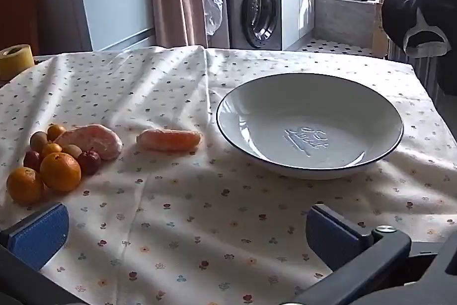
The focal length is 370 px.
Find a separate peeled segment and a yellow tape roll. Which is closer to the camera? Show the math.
Separate peeled segment: pixel (151, 140), depth ≈ 41.8 cm
Yellow tape roll: pixel (16, 58), depth ≈ 67.9 cm
Depths: 41.8 < 67.9
Closer to the camera: separate peeled segment
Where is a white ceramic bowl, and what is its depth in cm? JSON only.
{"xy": [305, 126], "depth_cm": 42.8}
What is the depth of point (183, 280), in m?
0.265
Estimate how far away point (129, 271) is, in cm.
27.7
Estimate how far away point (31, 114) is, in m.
0.536
